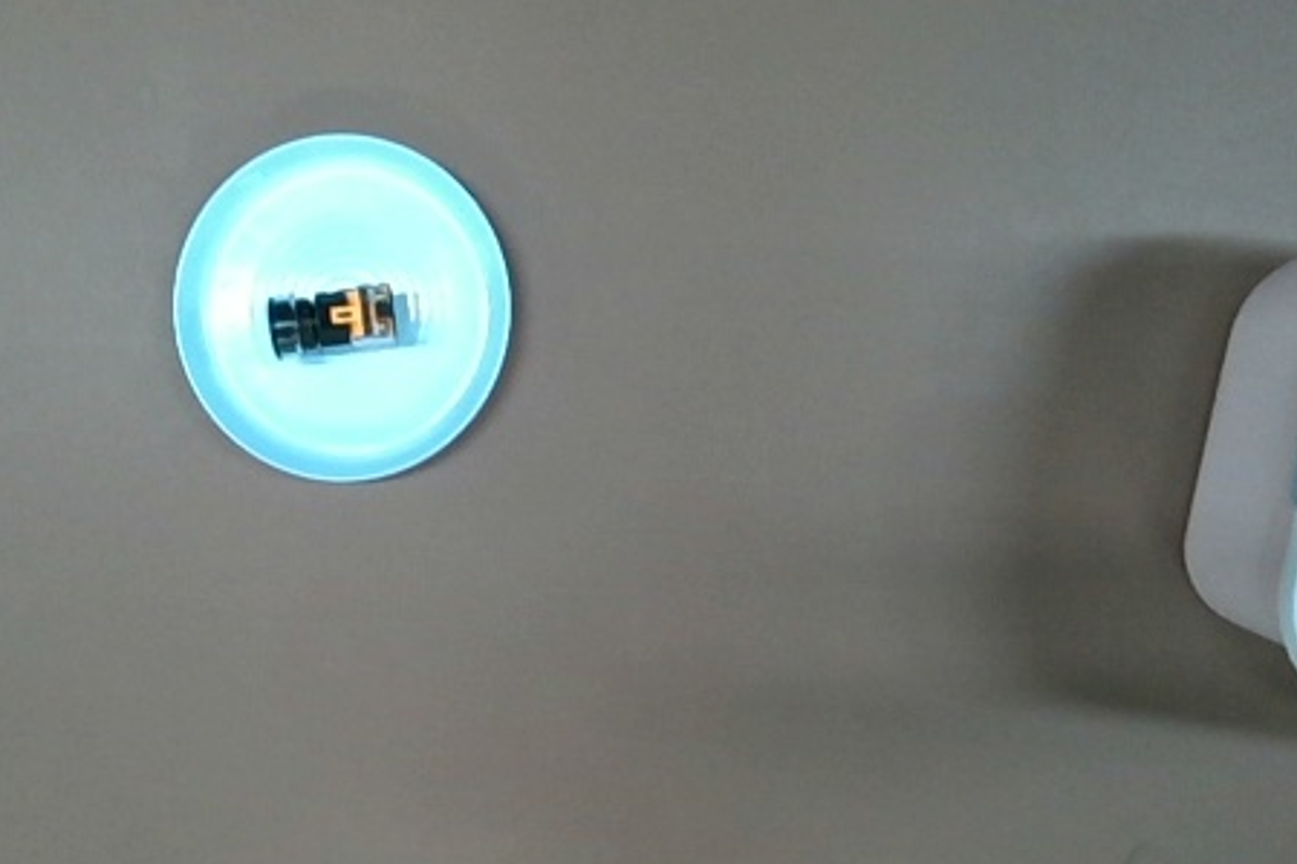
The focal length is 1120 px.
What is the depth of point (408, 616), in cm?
64.1
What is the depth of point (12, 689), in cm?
66.4
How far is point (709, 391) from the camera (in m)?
0.612
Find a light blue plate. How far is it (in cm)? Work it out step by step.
Position in the image: (333, 209)
Opposite edges: (342, 137), (342, 481)
Size in pixels = 481 - 137 = 344 px
Real size: about 18.3 cm
Depth = focal length * real size / size in pixels = 1120 * 18.3 / 344 = 59.6 cm
